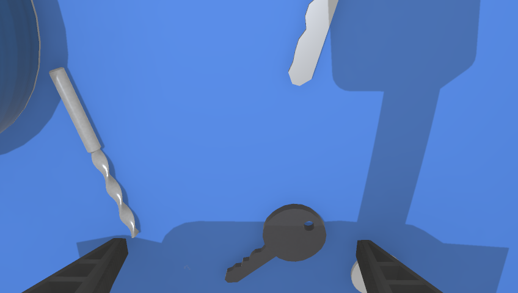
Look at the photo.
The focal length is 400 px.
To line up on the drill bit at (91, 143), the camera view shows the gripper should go up.
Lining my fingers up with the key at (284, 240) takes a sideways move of 1.6 cm to the right.
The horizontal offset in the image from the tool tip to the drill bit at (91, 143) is 4.8 cm to the left.
